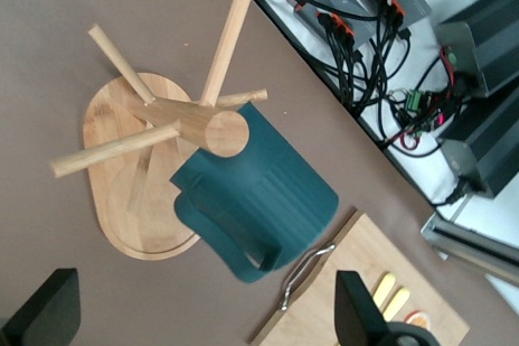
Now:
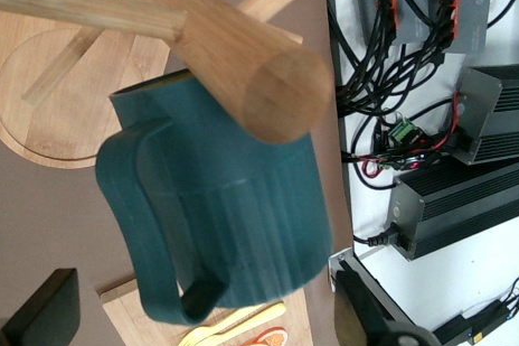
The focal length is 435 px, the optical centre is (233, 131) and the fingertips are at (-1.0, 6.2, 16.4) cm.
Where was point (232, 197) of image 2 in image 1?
[253, 196]
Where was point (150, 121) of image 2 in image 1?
[192, 179]
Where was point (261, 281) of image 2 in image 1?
[297, 237]
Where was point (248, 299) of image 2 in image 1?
[297, 251]
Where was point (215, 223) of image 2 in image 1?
[253, 215]
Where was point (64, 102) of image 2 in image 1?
[154, 209]
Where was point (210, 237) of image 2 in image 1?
[256, 225]
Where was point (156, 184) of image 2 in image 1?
[214, 211]
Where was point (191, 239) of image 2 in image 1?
[247, 232]
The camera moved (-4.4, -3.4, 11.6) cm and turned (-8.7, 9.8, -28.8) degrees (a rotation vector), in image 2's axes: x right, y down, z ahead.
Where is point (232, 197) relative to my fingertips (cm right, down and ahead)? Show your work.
In image 1: (253, 196)
Lens distortion: small
With the camera's turn undone = (253, 196) rotated by (8.7, -9.8, 28.8) degrees = (164, 116)
Parallax in y = 116 - 197 = -81 px
Pixels from centre = 116 - 131 = -15 px
Depth = (focal length · move down - pixels from centre · move ahead) / parallax = (435 · (-3.4) - (-15) · 11.6) / (-81) = (-1479 - (-174)) / (-81) = -1305 / (-81) = 16.1 cm
Right of the camera = (x - centre x) · depth / focal length = (232 - 233) · 16.1 / 435 = 0.0 cm
Down from the camera = (y - centre y) · depth / focal length = (197 - 131) · 16.1 / 435 = 2.4 cm
From the fingertips = (right, down, depth) - fingertips = (0.0, 2.4, 16.1) - (-1.0, 6.2, 16.4) = (1.0, -3.8, -0.3) cm
If I closed now, would that point be between the fingertips? no
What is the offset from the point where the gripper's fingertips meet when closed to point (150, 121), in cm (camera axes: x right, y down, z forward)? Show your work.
In image 1: (192, 179)
Lens distortion: small
With the camera's turn undone = (192, 179) rotated by (8.7, -9.8, 28.8) degrees = (116, 71)
Parallax in y = 71 - 121 = -50 px
Pixels from centre = 71 - 131 = -60 px
Depth = (focal length · move down - pixels from centre · move ahead) / parallax = (435 · (-3.4) - (-60) · 11.6) / (-50) = (-1479 - (-696)) / (-50) = -783 / (-50) = 15.7 cm
Right of the camera = (x - centre x) · depth / focal length = (150 - 233) · 15.7 / 435 = -3.0 cm
Down from the camera = (y - centre y) · depth / focal length = (121 - 131) · 15.7 / 435 = -0.4 cm
From the fingertips = (right, down, depth) - fingertips = (-3.0, -0.4, 15.7) - (-1.0, 6.2, 16.4) = (-2.0, -6.6, -0.7) cm
If I closed now, would that point be between the fingertips? no
